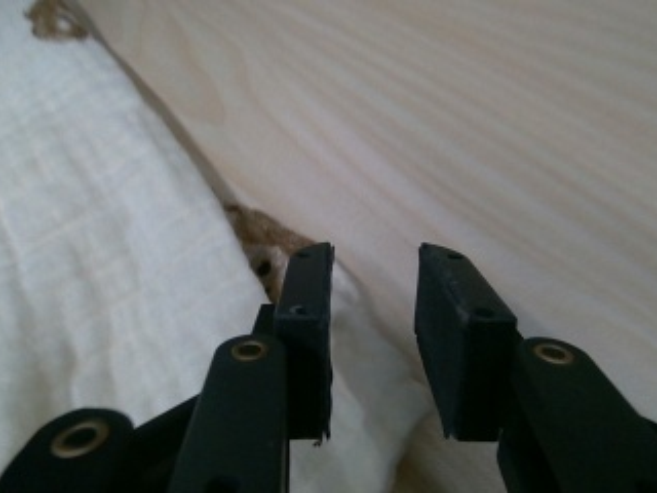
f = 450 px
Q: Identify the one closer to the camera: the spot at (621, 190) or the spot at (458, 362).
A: The spot at (458, 362).
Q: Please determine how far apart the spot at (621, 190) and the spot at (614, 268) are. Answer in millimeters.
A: About 28 millimeters.
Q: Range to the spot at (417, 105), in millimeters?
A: About 163 millimeters.
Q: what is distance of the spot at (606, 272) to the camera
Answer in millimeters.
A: About 130 millimeters.
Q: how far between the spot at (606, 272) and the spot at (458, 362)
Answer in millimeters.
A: About 84 millimeters.
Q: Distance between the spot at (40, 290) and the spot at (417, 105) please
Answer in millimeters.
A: About 145 millimeters.
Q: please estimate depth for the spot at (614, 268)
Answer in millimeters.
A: About 130 millimeters.
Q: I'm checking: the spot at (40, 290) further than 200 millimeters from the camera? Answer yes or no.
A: No.
